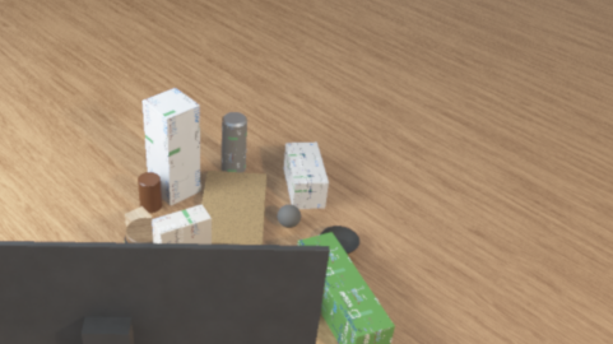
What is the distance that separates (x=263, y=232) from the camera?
131.5 cm

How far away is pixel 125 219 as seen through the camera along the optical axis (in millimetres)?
1304

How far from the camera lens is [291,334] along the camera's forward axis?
0.84m

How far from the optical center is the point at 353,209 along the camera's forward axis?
142.3cm

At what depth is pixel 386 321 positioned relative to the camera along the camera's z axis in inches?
43.59

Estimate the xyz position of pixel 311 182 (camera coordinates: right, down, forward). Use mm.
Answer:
(9, 21, 1370)

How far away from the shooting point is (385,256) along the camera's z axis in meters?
1.32

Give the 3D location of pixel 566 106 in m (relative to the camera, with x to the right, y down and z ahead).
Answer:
(0.642, -0.163, 1.805)

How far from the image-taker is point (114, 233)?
1303 mm

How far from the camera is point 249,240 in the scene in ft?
4.25

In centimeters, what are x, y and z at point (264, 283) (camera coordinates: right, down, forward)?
(-4.8, 12.7, 78.6)

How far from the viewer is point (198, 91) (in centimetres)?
172.9
